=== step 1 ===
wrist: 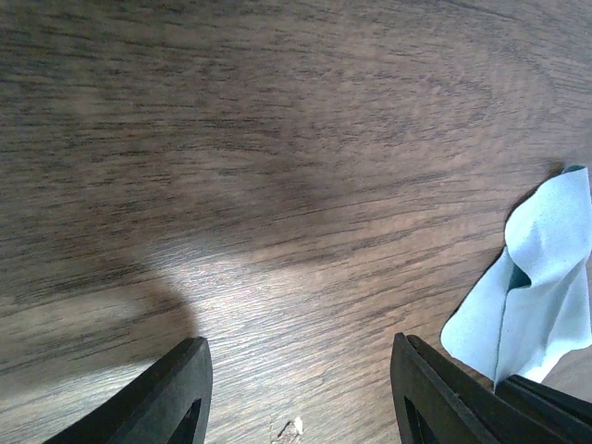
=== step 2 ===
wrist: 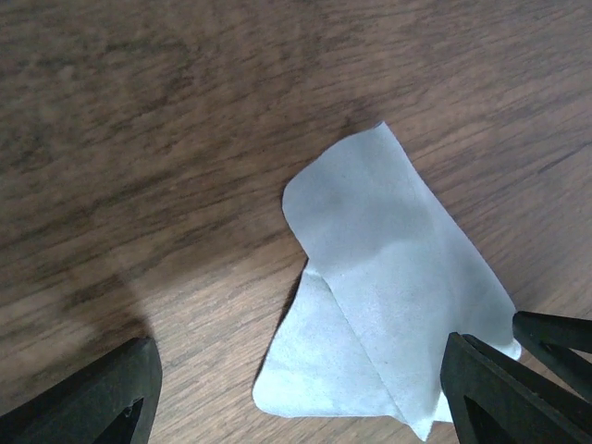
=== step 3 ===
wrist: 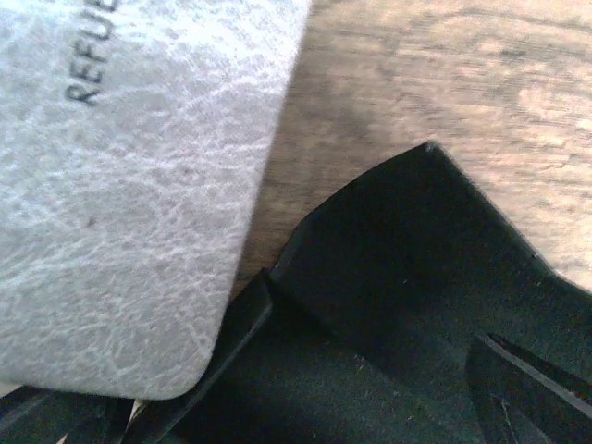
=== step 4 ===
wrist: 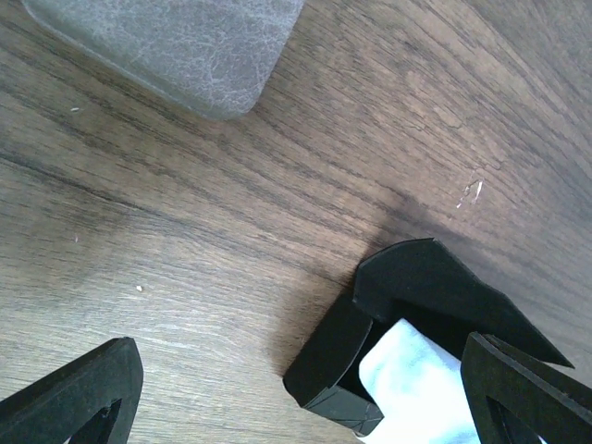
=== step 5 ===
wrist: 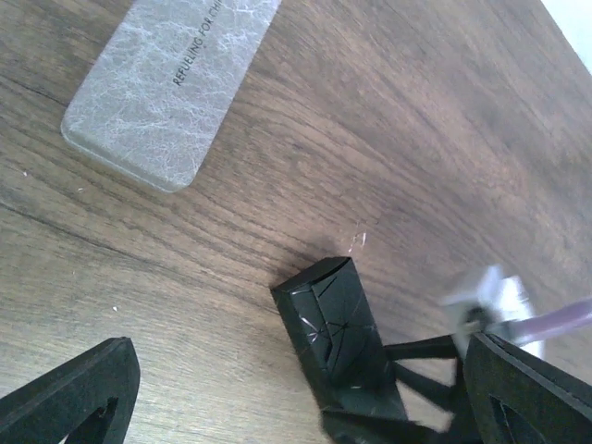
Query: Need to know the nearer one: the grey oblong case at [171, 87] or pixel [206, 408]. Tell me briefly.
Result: The grey oblong case at [171, 87] is nearer.
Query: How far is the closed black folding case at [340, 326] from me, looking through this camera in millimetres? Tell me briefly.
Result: 241 millimeters or so.
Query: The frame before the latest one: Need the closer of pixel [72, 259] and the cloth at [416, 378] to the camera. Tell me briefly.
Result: It's pixel [72, 259].
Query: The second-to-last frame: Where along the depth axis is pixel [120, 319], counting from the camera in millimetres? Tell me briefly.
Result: That's 141 millimeters.
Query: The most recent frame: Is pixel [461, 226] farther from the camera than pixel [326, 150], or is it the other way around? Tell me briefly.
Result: That's pixel [461, 226].
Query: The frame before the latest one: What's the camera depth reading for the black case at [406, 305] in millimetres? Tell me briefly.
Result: Somewhere near 200 millimeters.
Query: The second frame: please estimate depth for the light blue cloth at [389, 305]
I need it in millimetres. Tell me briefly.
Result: Around 132 millimeters.
